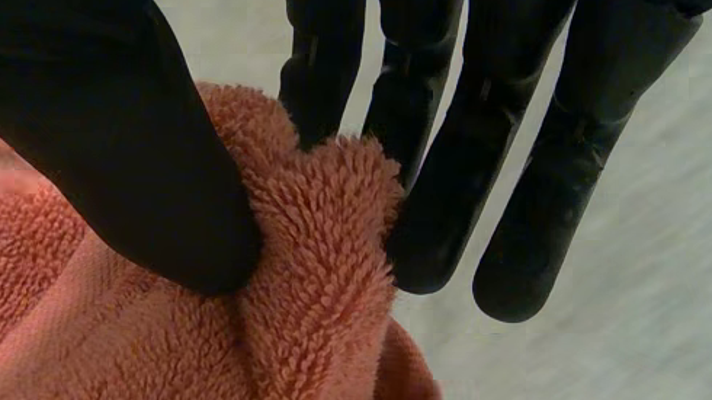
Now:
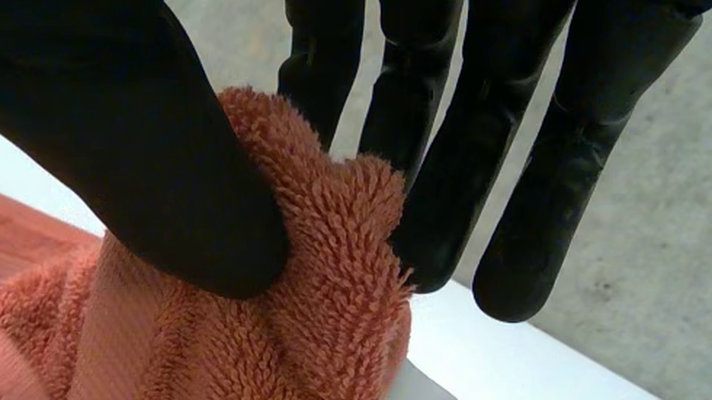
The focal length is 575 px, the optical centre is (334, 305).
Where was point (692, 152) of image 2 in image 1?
[689, 315]
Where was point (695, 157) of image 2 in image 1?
[691, 322]
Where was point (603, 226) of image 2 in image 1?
[585, 381]
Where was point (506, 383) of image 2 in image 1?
out of view
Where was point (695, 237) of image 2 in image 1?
out of view
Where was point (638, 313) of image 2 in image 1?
out of view
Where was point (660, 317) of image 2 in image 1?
out of view
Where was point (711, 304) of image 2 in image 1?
out of view
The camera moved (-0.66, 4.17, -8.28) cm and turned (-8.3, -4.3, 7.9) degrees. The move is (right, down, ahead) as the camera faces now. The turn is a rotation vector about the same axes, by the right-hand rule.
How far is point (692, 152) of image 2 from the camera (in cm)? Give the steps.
Match in image 1: (689, 315)
Lens distortion: small
Corrected for the turn = (689, 315) rotated by (8.3, 4.3, -7.9) degrees = (749, 174)
Shift in x = 749 - 692 = 57 px
Pixels from centre = 749 - 334 = 415 px
Depth = (focal length * move right - pixels from centre * move ahead) / shift = (575 * (-0.66) - 415 * (-8.28)) / 57 = (-379.5 - (-3436.2)) / 57 = 3056.7 / 57 = 53.6 cm
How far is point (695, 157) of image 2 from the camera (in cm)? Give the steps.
Match in image 1: (691, 322)
Lens distortion: small
Corrected for the turn = (691, 322) rotated by (8.3, 4.3, -7.9) degrees = (752, 182)
Shift in x = 752 - 695 = 57 px
Pixels from centre = 752 - 334 = 418 px
Depth = (focal length * move right - pixels from centre * move ahead) / shift = (575 * (-0.66) - 418 * (-8.28)) / 57 = (-379.5 - (-3461.04)) / 57 = 3081.54 / 57 = 54.1 cm
